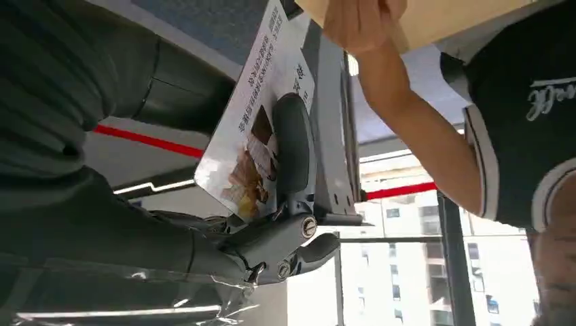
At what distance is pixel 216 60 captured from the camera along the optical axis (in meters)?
1.954

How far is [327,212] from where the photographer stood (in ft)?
3.716

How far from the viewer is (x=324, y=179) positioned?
1218 mm
